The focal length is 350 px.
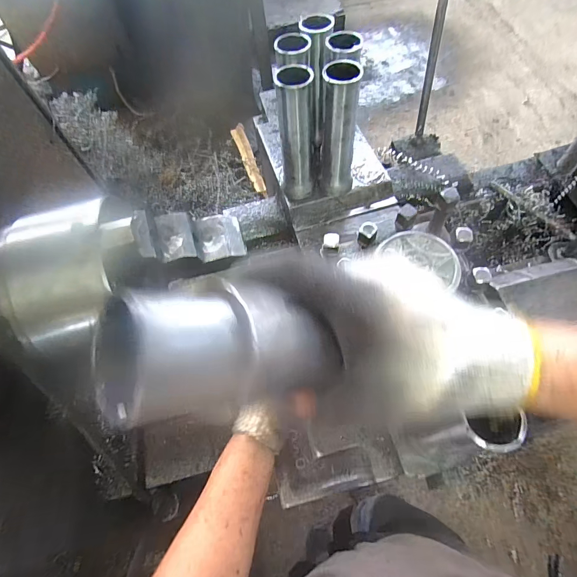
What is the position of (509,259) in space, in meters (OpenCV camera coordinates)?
(0.419, -0.056, 0.663)

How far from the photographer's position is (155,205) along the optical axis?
5.064 feet

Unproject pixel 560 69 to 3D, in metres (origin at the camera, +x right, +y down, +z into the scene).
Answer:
(1.609, -1.297, 2.072)

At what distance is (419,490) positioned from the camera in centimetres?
118.2

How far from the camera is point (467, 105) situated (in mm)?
1919

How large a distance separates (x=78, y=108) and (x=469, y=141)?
183.5 centimetres

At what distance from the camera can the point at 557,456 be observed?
1.19m

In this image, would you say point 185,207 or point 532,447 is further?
point 185,207

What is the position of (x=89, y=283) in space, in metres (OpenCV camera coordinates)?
(-0.208, -0.005, 0.365)

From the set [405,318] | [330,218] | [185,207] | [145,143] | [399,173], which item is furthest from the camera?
[145,143]

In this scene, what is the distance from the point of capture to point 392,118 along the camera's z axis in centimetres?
195.5

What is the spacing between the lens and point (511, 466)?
118.8cm

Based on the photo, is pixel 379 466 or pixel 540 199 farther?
pixel 540 199

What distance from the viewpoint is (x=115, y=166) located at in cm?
132.9

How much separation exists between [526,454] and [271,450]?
123.2 cm

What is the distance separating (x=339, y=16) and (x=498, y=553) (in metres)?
2.91

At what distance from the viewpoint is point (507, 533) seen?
1.11m

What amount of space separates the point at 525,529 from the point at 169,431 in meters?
1.22

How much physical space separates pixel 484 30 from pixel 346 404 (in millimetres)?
2811

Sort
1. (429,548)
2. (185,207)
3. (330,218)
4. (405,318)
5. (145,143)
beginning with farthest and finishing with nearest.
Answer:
(145,143), (185,207), (330,218), (429,548), (405,318)

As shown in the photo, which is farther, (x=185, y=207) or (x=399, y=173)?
(x=185, y=207)

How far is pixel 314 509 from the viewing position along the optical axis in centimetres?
120.1

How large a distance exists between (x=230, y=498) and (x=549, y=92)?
2.58m
